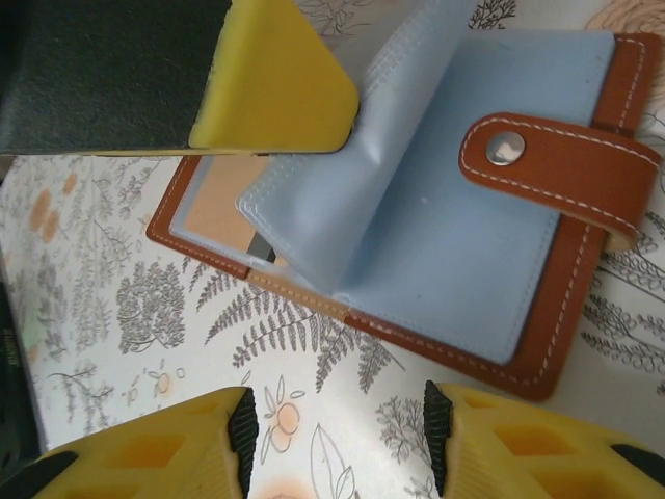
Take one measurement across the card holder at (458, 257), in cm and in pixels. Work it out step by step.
Physical size ≈ 9.8 cm
Edge pixels: (353, 324), (475, 33)
Size in the image = sqrt((475 - 353)^2 + (324 - 33)^2) = 316 px
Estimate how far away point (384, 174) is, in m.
0.100
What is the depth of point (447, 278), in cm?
11.0
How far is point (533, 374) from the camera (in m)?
0.097
